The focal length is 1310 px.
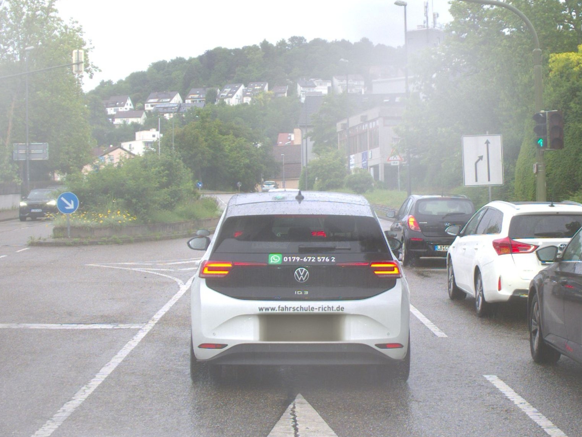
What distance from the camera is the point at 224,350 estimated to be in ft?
32.2

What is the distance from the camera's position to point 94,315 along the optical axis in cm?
1631

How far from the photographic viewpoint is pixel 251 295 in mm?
9683

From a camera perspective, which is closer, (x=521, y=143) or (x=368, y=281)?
(x=368, y=281)

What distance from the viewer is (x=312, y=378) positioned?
980cm

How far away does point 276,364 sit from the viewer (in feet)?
32.0

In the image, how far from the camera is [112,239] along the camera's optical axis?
116ft

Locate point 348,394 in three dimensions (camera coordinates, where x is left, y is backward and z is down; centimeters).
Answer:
(-44, -995, 132)

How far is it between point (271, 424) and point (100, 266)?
1749 centimetres

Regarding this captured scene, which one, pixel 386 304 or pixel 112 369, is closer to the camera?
pixel 386 304

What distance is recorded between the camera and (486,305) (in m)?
16.0

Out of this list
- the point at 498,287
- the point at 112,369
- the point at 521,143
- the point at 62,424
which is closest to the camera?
the point at 62,424

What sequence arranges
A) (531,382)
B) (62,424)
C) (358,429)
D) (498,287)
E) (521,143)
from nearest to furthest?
(62,424) → (358,429) → (531,382) → (498,287) → (521,143)

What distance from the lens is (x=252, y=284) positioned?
32.1 ft

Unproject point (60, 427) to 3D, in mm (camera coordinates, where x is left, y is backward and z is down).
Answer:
(1512, -8603, 1360)

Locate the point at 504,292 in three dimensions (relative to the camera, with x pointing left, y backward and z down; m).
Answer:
(-2.54, -15.55, 0.88)

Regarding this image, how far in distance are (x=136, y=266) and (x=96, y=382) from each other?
50.9 ft

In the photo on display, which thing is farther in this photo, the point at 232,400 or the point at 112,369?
the point at 112,369

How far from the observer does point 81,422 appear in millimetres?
8901

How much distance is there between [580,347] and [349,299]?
1.90m

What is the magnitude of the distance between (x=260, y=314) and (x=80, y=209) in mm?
26596

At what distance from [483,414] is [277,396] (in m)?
1.58

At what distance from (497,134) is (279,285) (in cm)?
3187
